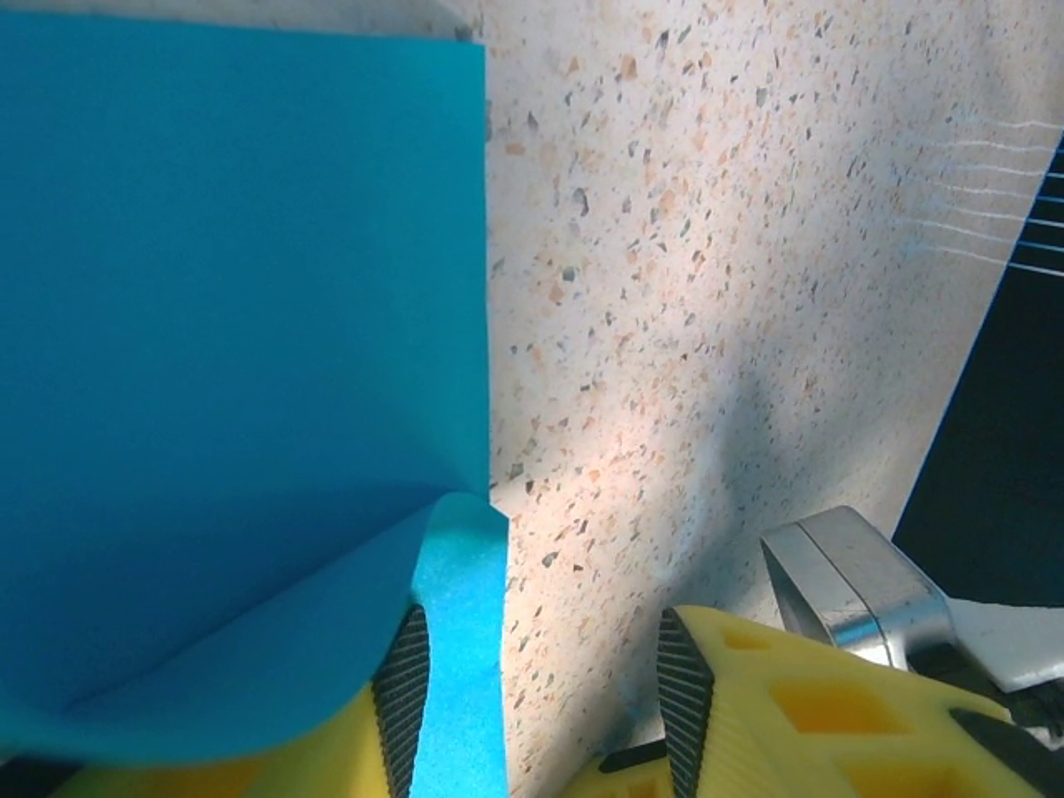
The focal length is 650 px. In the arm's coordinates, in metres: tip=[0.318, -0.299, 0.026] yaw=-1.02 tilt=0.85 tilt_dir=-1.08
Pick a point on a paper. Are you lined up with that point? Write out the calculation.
Paper: pixel (233, 333)
Going straight down, the gripper lands at: (482, 594)
Error right in the image ≈ -0.026 m
Error up in the image ≈ 0.051 m
Image right, in the arm's axes = (cos(yaw), sin(yaw)) = (cos(-1.02), sin(-1.02)) = (0.523, -0.852)
Image up, in the arm's axes = (-sin(yaw), cos(yaw)) = (0.852, 0.523)
Move = error right · image right + error up · image up = -0.026 · (0.523, -0.852) + 0.051 · (0.852, 0.523) = (0.030, 0.049) m
Target = tip + move = (0.318, -0.299) + (0.030, 0.049) = (0.348, -0.250) m
Distance to move = √(0.030² + 0.049²) = 0.057 m
Lined up (within 0.02 m)? 0.057 ≥ 0.02, so no
